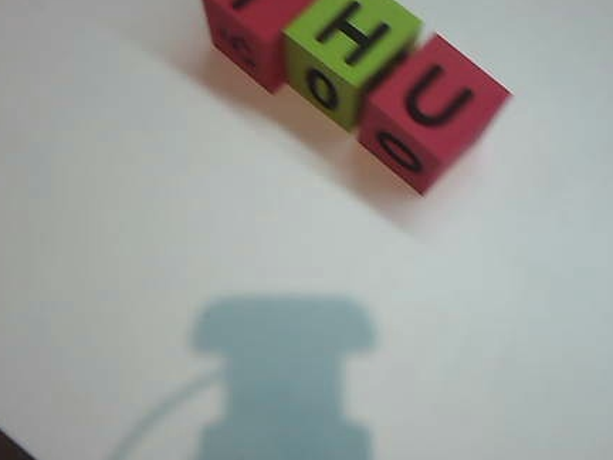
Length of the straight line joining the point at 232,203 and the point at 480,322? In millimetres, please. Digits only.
148
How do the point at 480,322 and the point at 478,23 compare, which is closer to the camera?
point at 480,322
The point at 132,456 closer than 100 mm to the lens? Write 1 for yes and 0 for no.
0
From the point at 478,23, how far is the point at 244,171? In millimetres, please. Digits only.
166
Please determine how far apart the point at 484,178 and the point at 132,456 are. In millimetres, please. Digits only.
236
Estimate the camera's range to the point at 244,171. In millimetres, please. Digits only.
364
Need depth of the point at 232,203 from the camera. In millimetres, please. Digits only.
358
